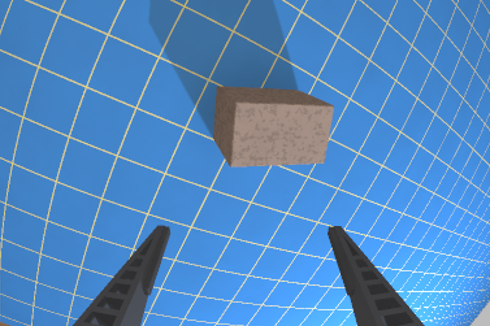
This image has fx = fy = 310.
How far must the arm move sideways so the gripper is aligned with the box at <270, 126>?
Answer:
Right: 0.017 m.
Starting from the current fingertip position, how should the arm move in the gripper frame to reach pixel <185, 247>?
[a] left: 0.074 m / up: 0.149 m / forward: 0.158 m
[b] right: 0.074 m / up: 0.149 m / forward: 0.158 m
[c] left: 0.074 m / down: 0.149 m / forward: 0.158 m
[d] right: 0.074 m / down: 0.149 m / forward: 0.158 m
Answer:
c
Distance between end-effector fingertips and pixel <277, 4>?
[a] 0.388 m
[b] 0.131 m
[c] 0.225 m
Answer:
c
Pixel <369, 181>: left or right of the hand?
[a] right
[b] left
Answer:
a
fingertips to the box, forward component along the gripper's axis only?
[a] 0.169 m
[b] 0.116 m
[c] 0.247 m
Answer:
b
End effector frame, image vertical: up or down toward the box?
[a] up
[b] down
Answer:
a
